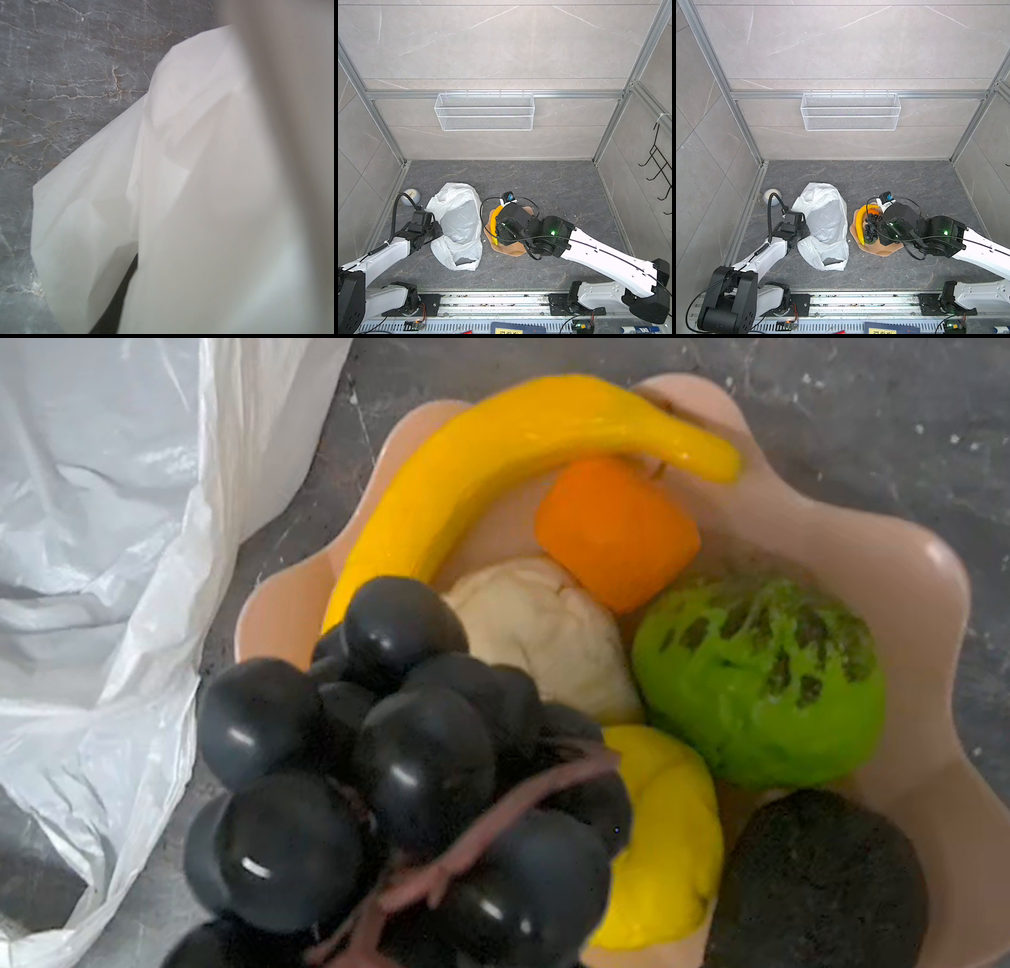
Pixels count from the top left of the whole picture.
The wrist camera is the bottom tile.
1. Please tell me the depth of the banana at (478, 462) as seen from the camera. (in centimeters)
About 29.1 cm.
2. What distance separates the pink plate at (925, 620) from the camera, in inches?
It's roughly 12.3 in from the lens.
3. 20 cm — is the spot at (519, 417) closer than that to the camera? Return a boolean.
false
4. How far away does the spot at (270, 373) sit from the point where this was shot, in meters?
Its depth is about 0.279 m.
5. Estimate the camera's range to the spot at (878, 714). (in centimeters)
About 29.1 cm from the camera.
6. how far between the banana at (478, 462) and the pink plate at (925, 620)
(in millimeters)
Looks like 153 mm.
